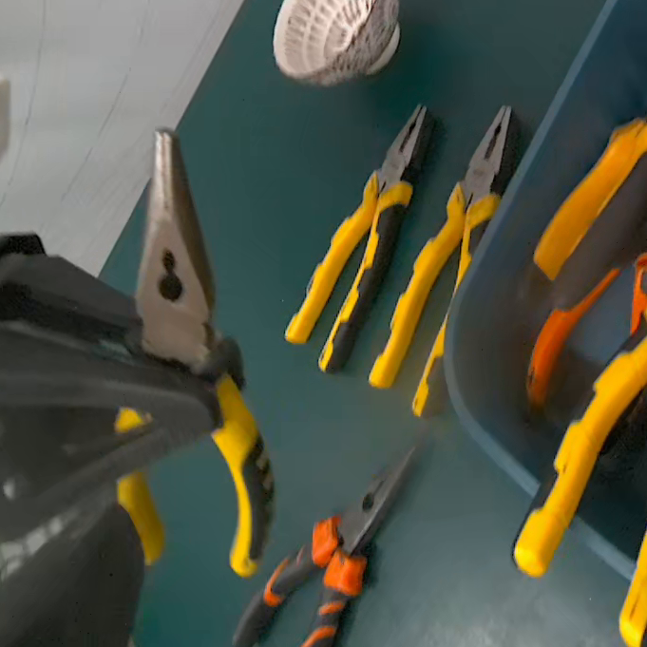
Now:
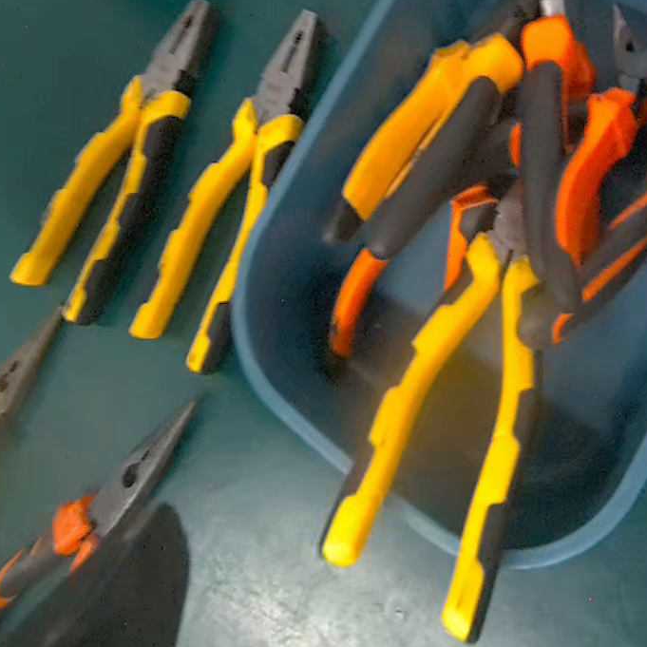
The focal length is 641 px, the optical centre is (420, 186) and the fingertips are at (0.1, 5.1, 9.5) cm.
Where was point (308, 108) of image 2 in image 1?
[503, 188]
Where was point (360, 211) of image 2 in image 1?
[547, 272]
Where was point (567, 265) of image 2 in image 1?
out of view
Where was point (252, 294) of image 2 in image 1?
[460, 347]
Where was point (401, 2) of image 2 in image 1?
[577, 91]
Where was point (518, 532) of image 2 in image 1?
out of view
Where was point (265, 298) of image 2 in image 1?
[472, 352]
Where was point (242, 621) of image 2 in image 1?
[459, 645]
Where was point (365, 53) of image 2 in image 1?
[546, 137]
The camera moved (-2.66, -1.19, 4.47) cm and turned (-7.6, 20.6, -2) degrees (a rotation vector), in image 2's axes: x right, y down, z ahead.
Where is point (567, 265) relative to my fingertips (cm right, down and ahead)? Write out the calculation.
In image 1: out of view, so can't triangulate
Depth ≈ 21.0 cm
Right of the camera ≈ 4.8 cm
Down from the camera ≈ 2.4 cm
Offset = (right, down, depth) - fingertips = (4.8, 2.4, 21.0) - (0.1, 5.1, 9.5) = (4.7, -2.7, 11.5) cm
Between the fingers? no
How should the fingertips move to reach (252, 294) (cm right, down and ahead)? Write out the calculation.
In image 1: (460, 347)
Lens distortion: small, but non-square pixels can throw off triangulation
Depth ≈ 25.3 cm
Right of the camera ≈ -6.7 cm
Down from the camera ≈ 4.0 cm
Offset = (right, down, depth) - fingertips = (-6.7, 4.0, 25.3) - (0.1, 5.1, 9.5) = (-6.8, -1.1, 15.8) cm
Between the fingers? no
